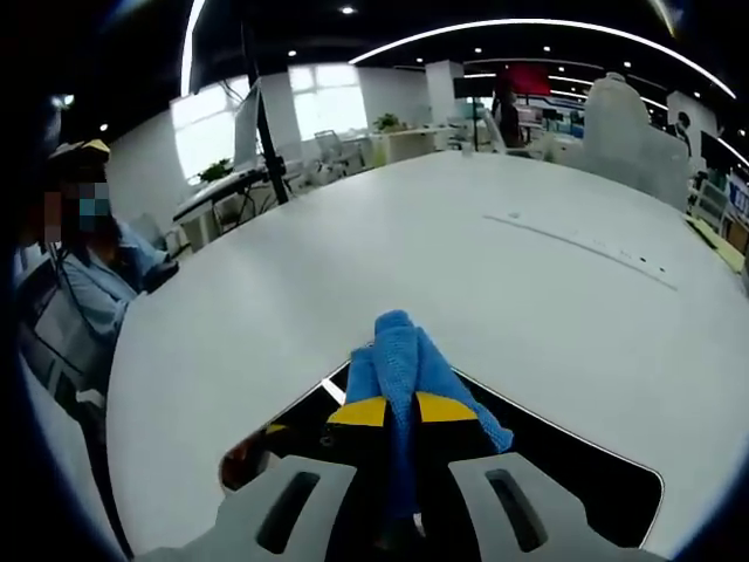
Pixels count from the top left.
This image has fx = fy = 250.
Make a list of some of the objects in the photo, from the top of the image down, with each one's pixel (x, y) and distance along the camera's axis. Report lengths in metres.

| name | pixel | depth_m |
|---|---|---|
| computer monitor | [464, 87] | 2.604 |
| computer monitor | [246, 116] | 0.490 |
| green potted plant | [389, 122] | 3.441 |
| white desk | [411, 143] | 3.399 |
| office chair | [499, 145] | 1.587 |
| office chair | [337, 156] | 3.633 |
| green potted plant | [220, 169] | 1.913 |
| white desk | [235, 182] | 0.471 |

